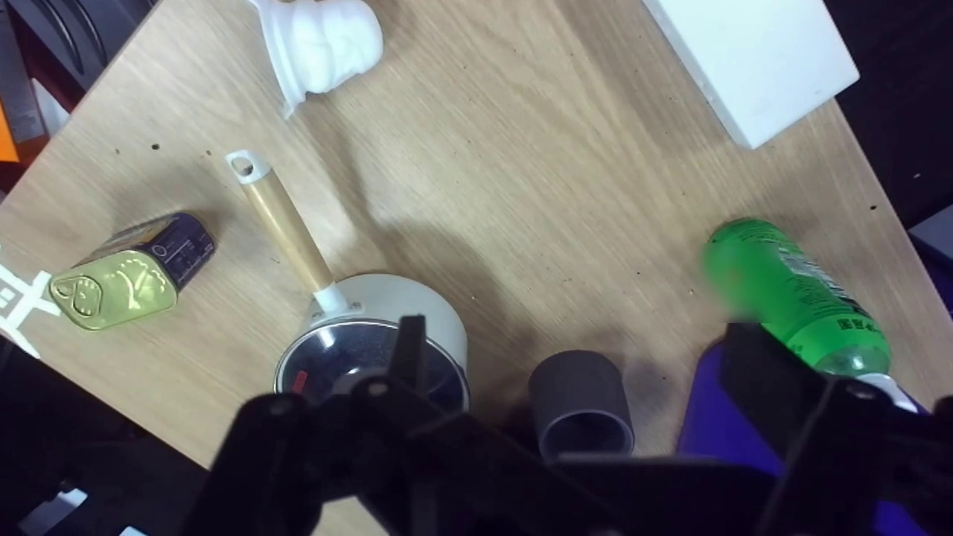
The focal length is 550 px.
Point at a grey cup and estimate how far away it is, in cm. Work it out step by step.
Pixel: (581, 391)
Edge pixels: (531, 416), (625, 397)
Size in the image = √((625 − 531)² + (416 − 397)²) = 96 px
Actual size ≈ 8.9 cm
Distance = focal length × actual size / size in the image = 550 × 8.9 / 96 = 51.0 cm
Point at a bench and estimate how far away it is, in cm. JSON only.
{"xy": [506, 164], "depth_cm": 45.1}
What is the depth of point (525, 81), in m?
0.418
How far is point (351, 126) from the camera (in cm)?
43.9
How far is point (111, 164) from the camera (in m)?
0.460
